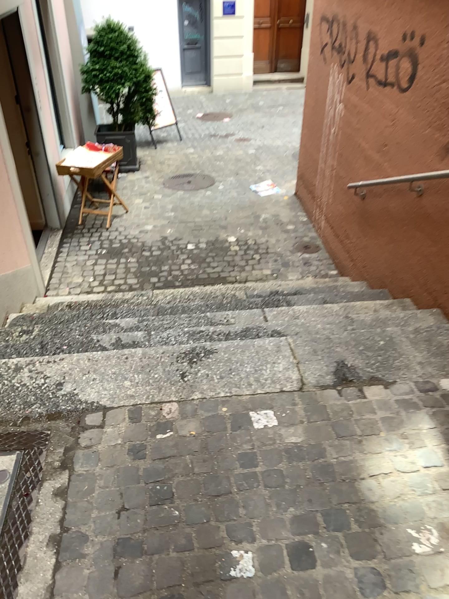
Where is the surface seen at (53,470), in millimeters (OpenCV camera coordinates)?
(-640, 668, 1874)

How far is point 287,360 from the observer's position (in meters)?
2.42

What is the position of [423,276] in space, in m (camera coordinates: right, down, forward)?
(1.28, -0.11, 3.19)

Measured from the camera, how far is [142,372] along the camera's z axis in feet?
7.74

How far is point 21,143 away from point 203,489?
3.56 m

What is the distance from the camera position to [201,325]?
9.80ft

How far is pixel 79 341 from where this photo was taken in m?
2.89

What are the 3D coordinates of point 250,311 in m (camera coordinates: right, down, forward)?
(0.18, 0.12, 3.32)

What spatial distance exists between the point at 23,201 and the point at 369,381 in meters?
3.36

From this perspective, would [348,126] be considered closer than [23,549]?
No

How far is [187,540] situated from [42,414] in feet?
2.86

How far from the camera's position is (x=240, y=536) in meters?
1.64

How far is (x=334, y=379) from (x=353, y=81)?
284 centimetres

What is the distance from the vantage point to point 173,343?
2.63m

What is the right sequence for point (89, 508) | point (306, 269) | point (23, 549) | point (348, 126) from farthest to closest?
1. point (306, 269)
2. point (348, 126)
3. point (89, 508)
4. point (23, 549)

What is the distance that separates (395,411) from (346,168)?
2853 millimetres

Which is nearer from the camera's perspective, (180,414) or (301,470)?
(301,470)

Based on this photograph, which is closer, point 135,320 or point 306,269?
point 135,320

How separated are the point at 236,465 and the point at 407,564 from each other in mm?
649

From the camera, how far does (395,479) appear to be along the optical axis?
5.95 ft

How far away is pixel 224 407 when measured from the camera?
7.09ft

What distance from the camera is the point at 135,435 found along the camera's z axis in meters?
2.02

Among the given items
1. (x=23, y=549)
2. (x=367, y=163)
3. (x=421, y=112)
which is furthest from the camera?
(x=367, y=163)
